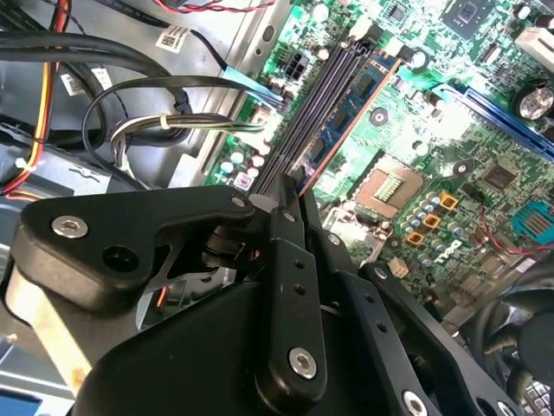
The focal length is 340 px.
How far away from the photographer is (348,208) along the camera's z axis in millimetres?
255

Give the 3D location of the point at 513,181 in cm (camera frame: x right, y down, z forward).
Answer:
(17.4, -1.9, 24.9)

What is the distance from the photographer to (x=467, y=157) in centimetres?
23.8

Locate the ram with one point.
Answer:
(351, 108)

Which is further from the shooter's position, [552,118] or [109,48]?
[552,118]

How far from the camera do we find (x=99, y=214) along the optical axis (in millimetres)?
75

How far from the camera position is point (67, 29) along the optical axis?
0.602ft

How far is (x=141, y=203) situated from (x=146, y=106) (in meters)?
0.165

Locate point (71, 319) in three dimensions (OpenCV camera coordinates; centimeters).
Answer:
(-3.8, 2.1, 6.3)

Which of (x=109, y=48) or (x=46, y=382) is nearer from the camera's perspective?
(x=46, y=382)

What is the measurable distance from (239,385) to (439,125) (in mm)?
218

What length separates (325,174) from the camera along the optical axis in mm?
242

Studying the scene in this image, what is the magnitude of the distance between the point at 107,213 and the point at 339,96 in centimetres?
16.8

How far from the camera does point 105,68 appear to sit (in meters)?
0.203

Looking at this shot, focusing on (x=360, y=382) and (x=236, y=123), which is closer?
(x=360, y=382)

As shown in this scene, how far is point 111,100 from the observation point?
0.214m

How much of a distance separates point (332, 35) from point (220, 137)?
0.095m

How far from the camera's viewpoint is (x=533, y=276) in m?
0.227
